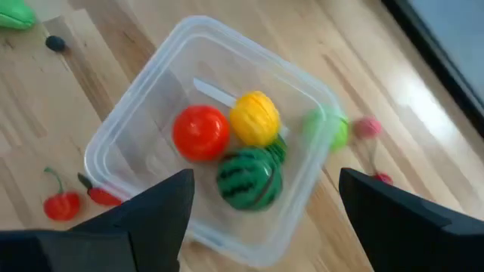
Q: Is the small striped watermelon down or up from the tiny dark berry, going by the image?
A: Down
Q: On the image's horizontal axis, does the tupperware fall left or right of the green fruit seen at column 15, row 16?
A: Right
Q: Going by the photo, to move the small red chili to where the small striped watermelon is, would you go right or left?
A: Right
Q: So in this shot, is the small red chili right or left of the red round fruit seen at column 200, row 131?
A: Left
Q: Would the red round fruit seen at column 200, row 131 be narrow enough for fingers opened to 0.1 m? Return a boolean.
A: True
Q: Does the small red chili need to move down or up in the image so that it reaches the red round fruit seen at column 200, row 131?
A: Up
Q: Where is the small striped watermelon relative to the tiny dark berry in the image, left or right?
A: Right
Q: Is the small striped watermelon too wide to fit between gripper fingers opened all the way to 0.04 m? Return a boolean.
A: True
